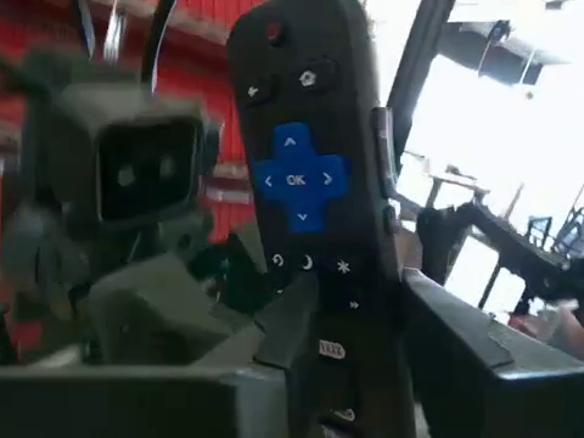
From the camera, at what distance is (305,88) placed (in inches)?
3.61

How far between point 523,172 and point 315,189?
3.681m

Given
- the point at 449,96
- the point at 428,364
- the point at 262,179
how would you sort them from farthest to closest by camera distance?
the point at 449,96 → the point at 262,179 → the point at 428,364

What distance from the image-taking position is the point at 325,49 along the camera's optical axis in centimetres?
8.8

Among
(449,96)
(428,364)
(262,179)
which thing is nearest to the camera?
(428,364)

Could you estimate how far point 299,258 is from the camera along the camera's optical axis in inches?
4.05

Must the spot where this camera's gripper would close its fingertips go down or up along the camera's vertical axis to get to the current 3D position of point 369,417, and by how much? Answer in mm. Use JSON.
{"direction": "down", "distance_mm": 34}

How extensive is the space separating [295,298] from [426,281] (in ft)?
0.110

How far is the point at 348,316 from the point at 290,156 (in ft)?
0.142

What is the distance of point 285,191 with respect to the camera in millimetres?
99

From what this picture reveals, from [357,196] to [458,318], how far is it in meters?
0.035

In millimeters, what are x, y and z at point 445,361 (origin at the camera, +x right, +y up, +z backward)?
(29, -27, -73)

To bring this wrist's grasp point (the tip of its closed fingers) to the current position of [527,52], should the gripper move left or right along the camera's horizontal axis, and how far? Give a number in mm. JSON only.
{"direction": "right", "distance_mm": 2064}

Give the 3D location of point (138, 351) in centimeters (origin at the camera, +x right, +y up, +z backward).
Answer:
(-4.6, -4.0, -12.3)

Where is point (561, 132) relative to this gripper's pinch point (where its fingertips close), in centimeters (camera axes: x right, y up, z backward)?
(227.1, 76.1, -303.6)

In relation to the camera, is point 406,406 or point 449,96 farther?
point 449,96

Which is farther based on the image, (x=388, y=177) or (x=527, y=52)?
(x=527, y=52)

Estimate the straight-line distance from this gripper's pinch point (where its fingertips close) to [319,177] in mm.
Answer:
35

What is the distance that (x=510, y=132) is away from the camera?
323.1cm

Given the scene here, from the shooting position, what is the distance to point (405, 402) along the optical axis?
9.9cm

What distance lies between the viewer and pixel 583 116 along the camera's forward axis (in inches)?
128.74

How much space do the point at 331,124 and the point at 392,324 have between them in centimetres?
5.1

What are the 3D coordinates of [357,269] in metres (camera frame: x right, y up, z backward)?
(0.016, -0.013, -0.097)

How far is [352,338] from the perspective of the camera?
0.101 metres

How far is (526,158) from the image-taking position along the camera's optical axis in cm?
319.4

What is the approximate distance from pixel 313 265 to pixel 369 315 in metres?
0.019
